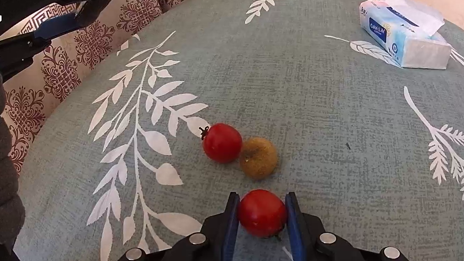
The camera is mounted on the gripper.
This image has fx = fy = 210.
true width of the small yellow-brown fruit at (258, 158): 0.026 m
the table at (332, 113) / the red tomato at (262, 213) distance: 0.109 m
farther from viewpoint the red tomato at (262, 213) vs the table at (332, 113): the table
